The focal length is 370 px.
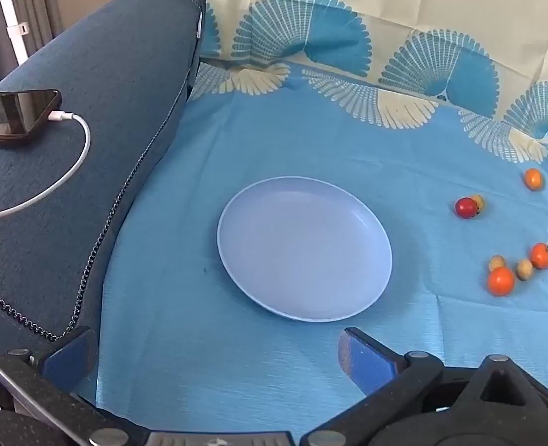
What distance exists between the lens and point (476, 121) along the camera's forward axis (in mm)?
652

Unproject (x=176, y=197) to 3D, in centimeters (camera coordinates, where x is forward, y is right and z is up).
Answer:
(43.8, -11.8, 3.2)

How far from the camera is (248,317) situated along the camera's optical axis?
0.358 m

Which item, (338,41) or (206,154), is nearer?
(206,154)

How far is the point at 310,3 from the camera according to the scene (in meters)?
0.586

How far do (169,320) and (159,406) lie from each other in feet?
0.281

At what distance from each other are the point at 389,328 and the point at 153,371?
0.804 feet

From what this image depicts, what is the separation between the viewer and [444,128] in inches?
25.07

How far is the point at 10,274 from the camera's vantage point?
22.2cm

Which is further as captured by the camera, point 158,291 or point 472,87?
point 472,87

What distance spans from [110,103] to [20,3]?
64.6 centimetres

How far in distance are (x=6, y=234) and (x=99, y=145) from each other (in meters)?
0.146

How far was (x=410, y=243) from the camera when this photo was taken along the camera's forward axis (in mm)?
457

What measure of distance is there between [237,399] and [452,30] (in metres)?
0.712

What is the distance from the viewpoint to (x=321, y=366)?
0.338m

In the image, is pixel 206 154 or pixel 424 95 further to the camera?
pixel 424 95

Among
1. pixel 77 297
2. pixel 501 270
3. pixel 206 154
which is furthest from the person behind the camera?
pixel 206 154

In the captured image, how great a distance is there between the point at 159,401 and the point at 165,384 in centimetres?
1.7

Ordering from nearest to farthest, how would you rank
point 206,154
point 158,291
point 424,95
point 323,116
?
point 158,291
point 206,154
point 323,116
point 424,95

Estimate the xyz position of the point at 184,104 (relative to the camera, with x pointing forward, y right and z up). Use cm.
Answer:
(58.7, -14.6, 20.0)

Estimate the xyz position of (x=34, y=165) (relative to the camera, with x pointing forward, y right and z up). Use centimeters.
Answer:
(26.0, -19.7, 5.1)

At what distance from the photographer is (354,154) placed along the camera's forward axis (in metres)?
0.554

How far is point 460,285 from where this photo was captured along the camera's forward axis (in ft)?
1.388
